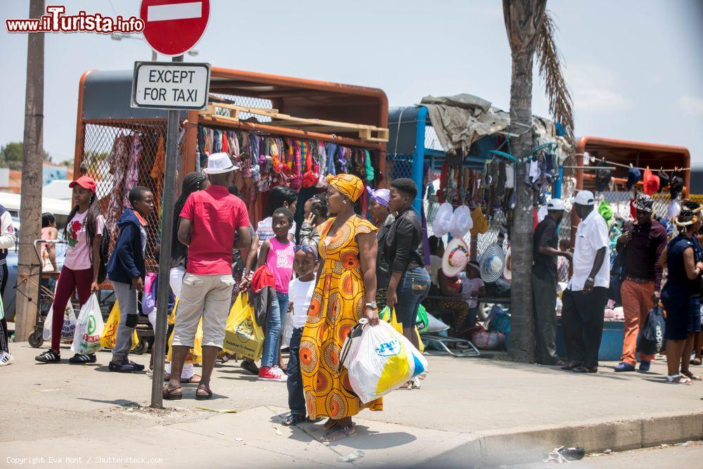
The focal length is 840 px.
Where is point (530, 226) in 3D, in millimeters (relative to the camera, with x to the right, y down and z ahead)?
(2401, -104, 11281)

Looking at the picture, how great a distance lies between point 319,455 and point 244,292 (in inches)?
122

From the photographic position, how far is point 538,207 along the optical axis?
12242mm

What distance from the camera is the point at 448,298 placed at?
477 inches

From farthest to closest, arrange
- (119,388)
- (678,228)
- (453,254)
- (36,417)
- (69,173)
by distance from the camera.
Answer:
(69,173) → (453,254) → (678,228) → (119,388) → (36,417)

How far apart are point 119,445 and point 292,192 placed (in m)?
4.75

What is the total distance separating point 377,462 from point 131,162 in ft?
22.2

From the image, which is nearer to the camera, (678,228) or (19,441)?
(19,441)

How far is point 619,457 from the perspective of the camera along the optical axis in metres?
6.64

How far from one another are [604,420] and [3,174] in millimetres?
42047

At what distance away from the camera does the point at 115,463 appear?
4.95m

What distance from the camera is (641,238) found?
10883mm

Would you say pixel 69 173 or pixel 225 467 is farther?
pixel 69 173

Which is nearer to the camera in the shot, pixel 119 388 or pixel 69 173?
pixel 119 388

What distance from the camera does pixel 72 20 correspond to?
11094 millimetres

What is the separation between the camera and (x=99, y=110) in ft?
35.3

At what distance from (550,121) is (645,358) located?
12.4ft

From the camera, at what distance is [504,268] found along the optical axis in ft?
41.3

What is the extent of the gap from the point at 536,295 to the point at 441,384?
3.14 m

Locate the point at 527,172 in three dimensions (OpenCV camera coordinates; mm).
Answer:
(2374, -834, 11336)

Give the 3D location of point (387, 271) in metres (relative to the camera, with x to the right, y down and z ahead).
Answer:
(0.36, 0.37, 8.27)

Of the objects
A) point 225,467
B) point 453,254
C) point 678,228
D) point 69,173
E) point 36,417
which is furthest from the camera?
point 69,173

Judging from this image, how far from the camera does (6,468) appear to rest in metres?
4.69
